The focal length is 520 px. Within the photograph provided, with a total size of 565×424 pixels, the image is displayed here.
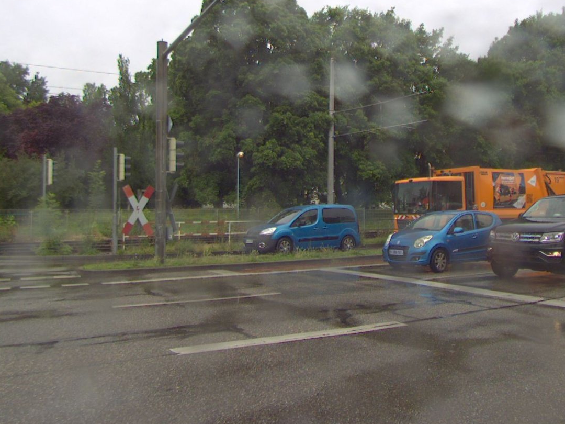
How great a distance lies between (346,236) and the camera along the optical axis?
18.9 meters

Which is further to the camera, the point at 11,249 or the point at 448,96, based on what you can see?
the point at 448,96

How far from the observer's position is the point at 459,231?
1278 cm

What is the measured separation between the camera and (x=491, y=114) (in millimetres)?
42834

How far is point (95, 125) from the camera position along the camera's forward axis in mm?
40209

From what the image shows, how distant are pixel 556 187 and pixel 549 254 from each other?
16.6 meters

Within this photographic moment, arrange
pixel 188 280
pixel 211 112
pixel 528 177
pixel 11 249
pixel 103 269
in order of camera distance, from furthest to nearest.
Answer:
pixel 211 112
pixel 528 177
pixel 11 249
pixel 188 280
pixel 103 269

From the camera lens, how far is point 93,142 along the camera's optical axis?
36434 mm

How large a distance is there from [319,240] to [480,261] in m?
8.07

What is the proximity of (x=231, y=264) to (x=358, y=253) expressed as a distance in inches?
172

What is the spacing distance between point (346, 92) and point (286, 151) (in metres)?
8.04

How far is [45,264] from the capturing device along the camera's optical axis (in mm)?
16430

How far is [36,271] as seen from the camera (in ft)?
53.2

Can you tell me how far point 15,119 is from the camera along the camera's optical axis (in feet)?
122

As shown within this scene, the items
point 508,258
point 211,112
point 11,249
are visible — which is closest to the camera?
point 508,258

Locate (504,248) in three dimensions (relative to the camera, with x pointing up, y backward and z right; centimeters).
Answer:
(-72, -1053, 450)

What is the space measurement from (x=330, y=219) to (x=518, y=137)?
3667 cm

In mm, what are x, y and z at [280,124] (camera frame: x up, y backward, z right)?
(5514, -33491, -117)

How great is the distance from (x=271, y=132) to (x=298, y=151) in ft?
8.36

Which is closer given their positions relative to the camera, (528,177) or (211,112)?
(528,177)

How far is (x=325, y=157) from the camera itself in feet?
123

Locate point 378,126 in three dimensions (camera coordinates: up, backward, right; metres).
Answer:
(5.96, -37.31, 6.98)

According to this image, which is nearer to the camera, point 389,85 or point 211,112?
point 389,85
